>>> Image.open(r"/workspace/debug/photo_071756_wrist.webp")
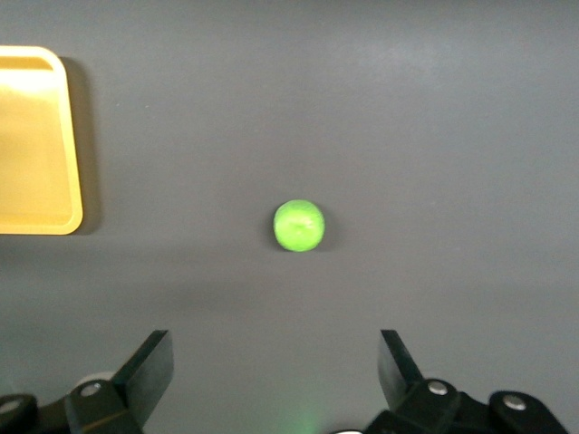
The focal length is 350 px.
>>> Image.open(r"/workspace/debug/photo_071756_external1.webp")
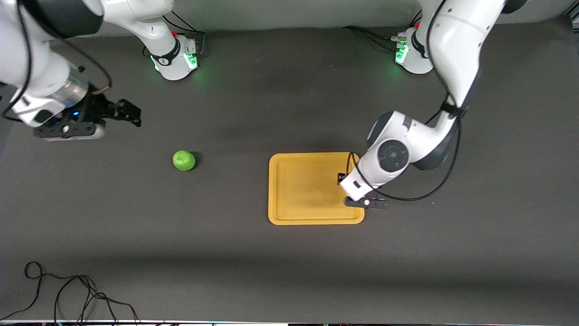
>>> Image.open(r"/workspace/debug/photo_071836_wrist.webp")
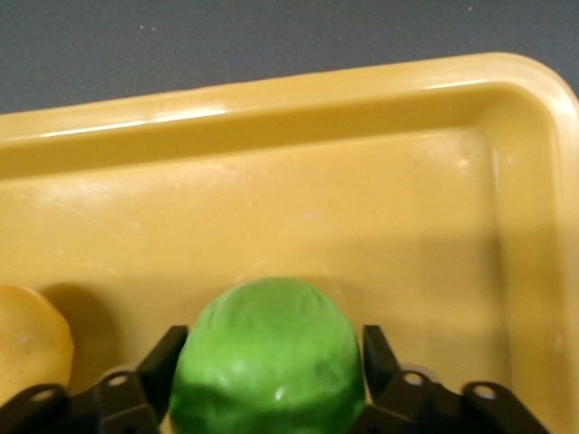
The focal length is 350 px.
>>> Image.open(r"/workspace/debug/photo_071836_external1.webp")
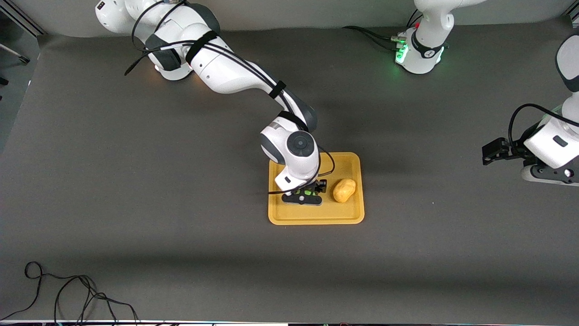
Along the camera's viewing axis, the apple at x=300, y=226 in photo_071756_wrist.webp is 48.2 centimeters out.
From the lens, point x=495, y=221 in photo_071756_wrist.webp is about 54.5 centimeters away.
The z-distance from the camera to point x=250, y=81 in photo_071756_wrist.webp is 50.9 centimeters.
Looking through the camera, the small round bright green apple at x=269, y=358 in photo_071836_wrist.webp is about 11.2 centimeters away.
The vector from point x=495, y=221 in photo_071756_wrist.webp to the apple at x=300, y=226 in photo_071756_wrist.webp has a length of 31.5 centimeters.
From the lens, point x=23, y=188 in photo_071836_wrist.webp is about 18.3 centimeters away.
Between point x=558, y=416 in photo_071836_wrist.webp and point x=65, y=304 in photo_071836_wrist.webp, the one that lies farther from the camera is point x=65, y=304 in photo_071836_wrist.webp.
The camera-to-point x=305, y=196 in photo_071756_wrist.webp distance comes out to 54.3 centimeters.
